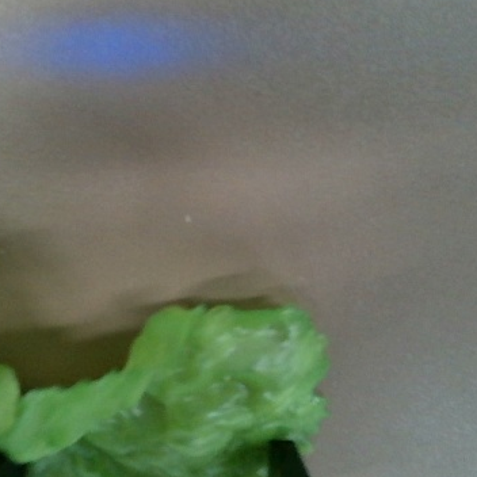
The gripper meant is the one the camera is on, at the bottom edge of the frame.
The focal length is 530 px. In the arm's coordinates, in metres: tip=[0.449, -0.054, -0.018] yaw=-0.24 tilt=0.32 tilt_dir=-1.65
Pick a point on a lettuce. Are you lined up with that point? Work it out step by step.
Lettuce: at (145, 455)
Spot straight below the gripper: (148, 460)
Error right in the image ≈ -0.001 m
Error up in the image ≈ 0.029 m
Image right, in the arm's axes = (cos(yaw), sin(yaw)) = (cos(-0.24), sin(-0.24)) = (0.971, -0.238)
Image up, in the arm's axes = (-sin(yaw), cos(yaw)) = (0.238, 0.971)
Move = error right · image right + error up · image up = -0.001 · (0.971, -0.238) + 0.029 · (0.238, 0.971) = (0.006, 0.028) m
New position = tip + move = (0.449, -0.054) + (0.006, 0.028) = (0.455, -0.026) m
Distance to move = √(0.006² + 0.028²) = 0.029 m
Lined up (within 0.02 m)? 0.029 ≥ 0.02, so no
